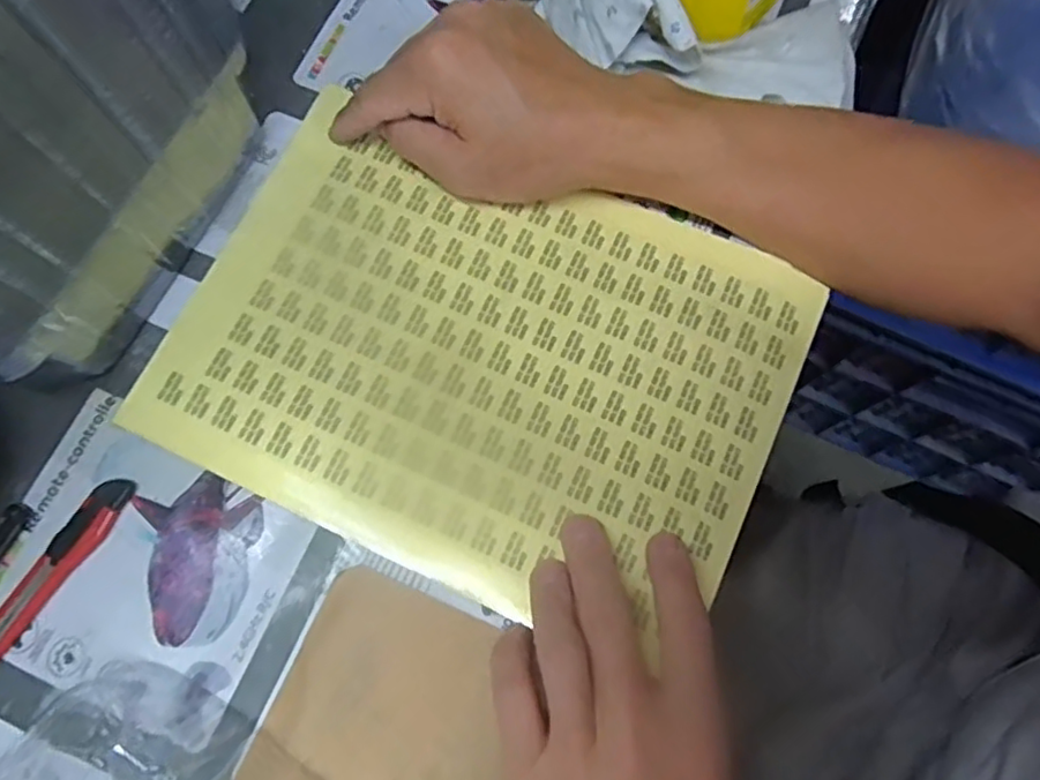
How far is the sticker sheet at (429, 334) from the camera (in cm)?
33.3
